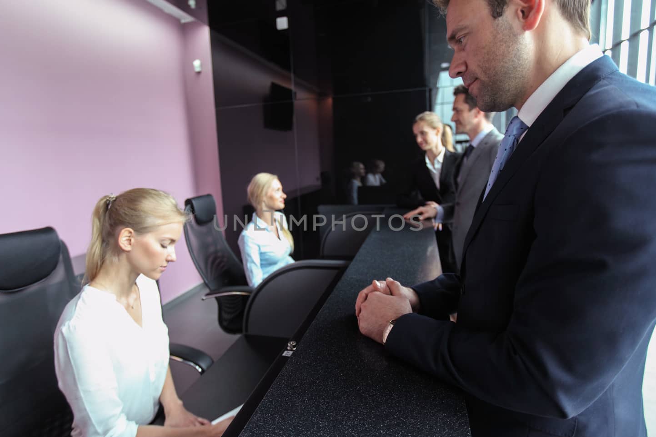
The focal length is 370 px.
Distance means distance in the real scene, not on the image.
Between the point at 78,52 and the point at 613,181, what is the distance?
12.0 feet

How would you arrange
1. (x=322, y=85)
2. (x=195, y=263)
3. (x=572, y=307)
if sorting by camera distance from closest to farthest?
(x=572, y=307), (x=195, y=263), (x=322, y=85)

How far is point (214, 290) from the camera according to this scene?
7.54 feet

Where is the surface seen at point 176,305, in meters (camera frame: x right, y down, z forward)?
(-1.68, 0.96, 4.00)

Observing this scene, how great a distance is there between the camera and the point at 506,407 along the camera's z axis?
583 millimetres

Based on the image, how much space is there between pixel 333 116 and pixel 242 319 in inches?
101

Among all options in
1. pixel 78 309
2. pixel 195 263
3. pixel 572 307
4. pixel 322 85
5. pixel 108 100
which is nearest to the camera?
pixel 572 307

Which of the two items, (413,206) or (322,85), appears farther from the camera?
(322,85)

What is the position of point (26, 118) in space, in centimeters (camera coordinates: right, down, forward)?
(-214, -71, 252)

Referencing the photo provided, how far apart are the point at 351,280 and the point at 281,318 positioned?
0.60 metres

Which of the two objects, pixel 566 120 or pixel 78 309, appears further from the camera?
pixel 78 309

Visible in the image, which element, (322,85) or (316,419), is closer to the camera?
(316,419)

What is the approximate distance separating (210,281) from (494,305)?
6.71 ft

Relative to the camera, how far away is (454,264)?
2.75 metres

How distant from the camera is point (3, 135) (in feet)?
7.82

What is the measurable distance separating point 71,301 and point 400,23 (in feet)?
12.5

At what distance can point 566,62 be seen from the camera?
26.3 inches

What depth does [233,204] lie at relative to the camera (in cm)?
445

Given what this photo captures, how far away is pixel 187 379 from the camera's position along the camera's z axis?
2602 millimetres

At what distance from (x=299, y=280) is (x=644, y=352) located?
1.26 meters

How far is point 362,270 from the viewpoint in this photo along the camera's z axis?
1453mm

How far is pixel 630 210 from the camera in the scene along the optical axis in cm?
48

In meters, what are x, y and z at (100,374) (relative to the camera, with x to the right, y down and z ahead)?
(-0.67, 0.46, 1.05)
